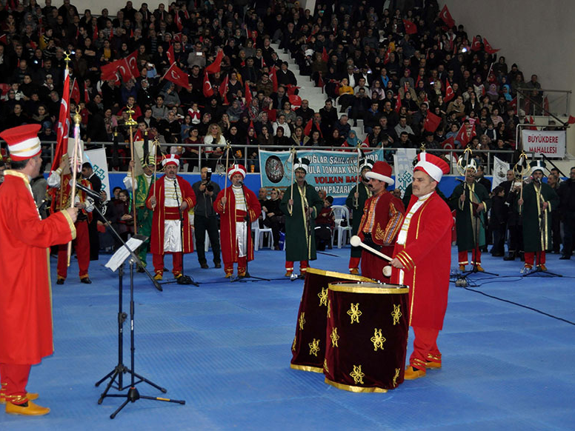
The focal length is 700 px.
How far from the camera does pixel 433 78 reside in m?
23.8

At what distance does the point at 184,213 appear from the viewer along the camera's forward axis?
11621 mm

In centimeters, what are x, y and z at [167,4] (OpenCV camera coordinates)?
(-407, -720, 2380)

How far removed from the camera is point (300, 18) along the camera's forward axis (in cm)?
2494

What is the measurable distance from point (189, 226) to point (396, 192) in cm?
353

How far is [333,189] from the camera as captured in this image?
59.8 ft

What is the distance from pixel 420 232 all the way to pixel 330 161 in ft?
40.5

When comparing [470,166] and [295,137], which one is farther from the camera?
[295,137]

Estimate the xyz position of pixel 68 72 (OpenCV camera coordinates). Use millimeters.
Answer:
(-1626, -1065, 5176)

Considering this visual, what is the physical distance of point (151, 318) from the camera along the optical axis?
8.48m

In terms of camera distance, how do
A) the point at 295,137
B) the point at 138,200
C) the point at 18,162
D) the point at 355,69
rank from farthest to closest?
the point at 355,69 > the point at 295,137 > the point at 138,200 > the point at 18,162

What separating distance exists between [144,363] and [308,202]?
6.28 meters

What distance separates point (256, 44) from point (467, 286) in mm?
14634

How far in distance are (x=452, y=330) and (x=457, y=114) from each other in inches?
607

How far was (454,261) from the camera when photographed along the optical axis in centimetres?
1524

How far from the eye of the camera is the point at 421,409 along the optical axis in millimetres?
5181

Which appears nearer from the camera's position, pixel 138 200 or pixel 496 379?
pixel 496 379

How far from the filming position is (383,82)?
22891mm

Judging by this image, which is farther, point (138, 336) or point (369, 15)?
point (369, 15)

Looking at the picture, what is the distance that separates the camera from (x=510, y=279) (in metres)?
12.4

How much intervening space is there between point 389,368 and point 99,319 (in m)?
4.17

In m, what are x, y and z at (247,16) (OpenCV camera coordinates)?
(-1.35, -6.76, 23.83)

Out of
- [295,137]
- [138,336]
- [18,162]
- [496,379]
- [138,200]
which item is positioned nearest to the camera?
[18,162]
